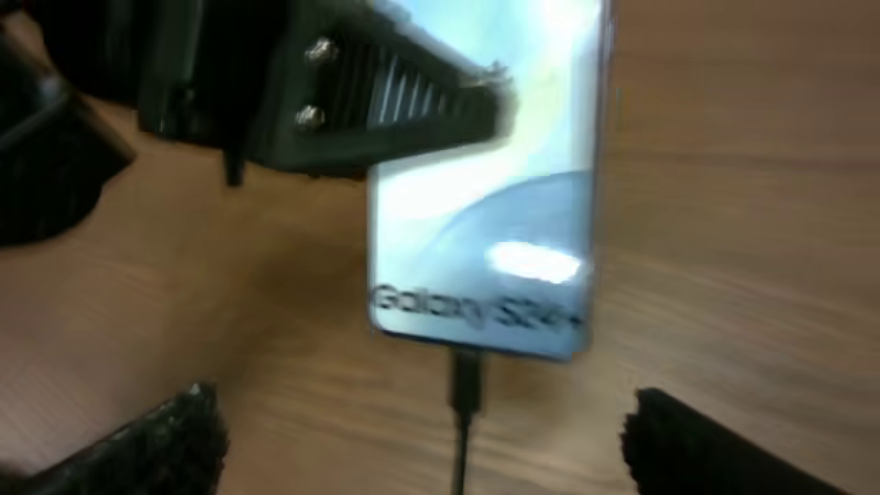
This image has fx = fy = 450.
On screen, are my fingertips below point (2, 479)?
No.

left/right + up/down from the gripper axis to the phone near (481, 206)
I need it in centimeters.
1.4 centimeters right, 2.5 centimeters up.

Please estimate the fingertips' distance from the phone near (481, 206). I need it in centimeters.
6.3 centimeters.

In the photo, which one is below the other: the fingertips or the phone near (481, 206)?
The fingertips.

